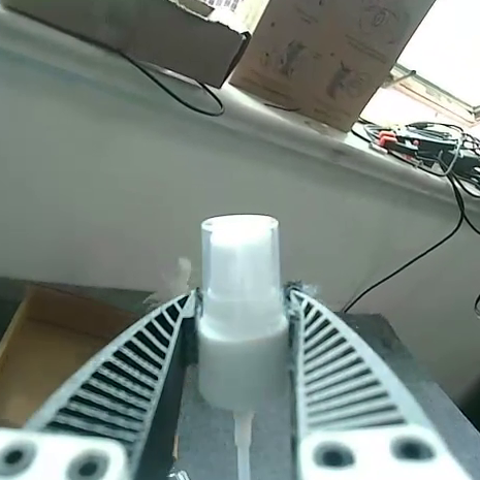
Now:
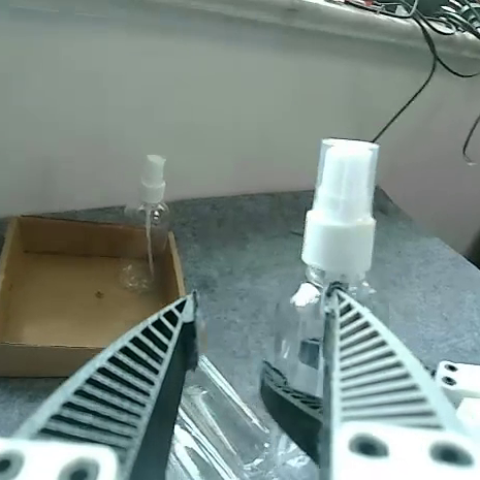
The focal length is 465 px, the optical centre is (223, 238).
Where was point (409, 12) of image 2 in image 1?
[444, 171]
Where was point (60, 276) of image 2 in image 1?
[59, 353]
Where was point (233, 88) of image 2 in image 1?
[268, 204]
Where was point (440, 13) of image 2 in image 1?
[471, 174]
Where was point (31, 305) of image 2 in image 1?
[23, 379]
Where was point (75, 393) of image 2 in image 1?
on the gripper
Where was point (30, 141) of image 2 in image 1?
[68, 214]
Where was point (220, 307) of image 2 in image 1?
[210, 421]
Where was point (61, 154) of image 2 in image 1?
[93, 230]
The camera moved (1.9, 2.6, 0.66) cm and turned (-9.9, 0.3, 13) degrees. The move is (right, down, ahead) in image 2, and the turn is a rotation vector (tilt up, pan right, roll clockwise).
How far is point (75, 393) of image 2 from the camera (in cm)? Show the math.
Match in image 1: it moves with the camera, so can't triangulate
Depth: about 9.3 cm
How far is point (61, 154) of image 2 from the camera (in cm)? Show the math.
Match in image 1: (93, 230)
Lens distortion: small
Without the rotation = (93, 230) rotated by (9.9, -0.3, -13) degrees = (81, 180)
Shift in y = 180 - 154 = 26 px
Pixels from centre = 180 - 238 = -58 px
Depth = (focal length * move down - pixels from centre * move ahead) / shift = (465 * 2.6 - (-58) * 0.66) / 26 = (1209 - (-38.28)) / 26 = 1247.28 / 26 = 48.0 cm
